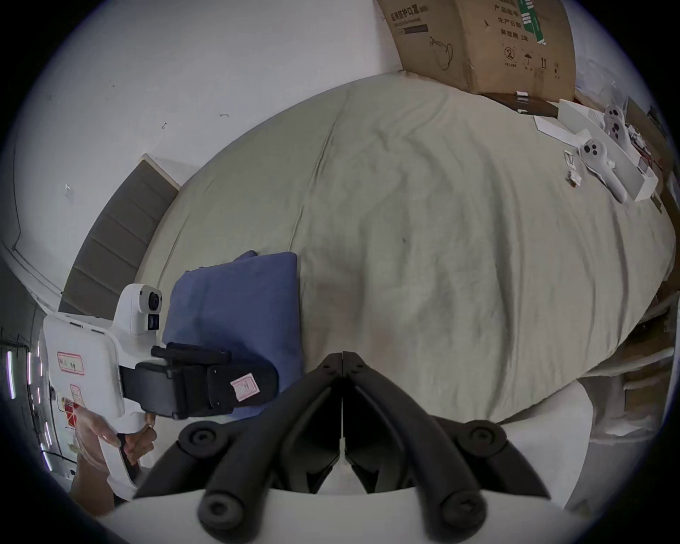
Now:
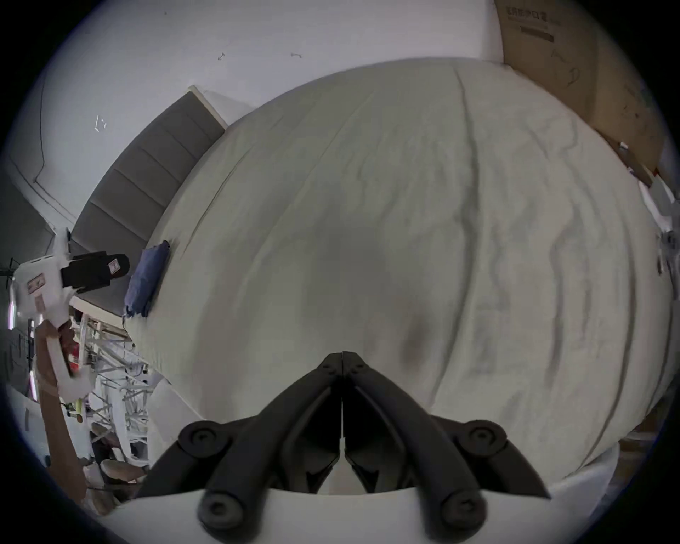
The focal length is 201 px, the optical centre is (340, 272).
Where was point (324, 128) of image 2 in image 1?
[234, 185]
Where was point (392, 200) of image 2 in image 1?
[256, 230]
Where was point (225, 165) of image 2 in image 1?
[177, 225]
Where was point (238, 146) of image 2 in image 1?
[185, 207]
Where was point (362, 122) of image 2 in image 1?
[256, 174]
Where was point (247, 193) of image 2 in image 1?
[189, 246]
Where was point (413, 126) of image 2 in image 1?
[283, 168]
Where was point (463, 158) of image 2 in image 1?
[306, 181]
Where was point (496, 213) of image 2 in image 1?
[315, 214]
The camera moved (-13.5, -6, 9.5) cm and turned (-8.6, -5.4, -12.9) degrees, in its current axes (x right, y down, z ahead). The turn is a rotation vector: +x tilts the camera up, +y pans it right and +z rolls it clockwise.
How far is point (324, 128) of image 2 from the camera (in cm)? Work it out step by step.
In image 1: (234, 185)
Lens distortion: too large to triangulate
Depth ~ 32.3 cm
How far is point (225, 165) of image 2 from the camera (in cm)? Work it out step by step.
In image 1: (177, 225)
Lens distortion: too large to triangulate
Depth ~ 45.9 cm
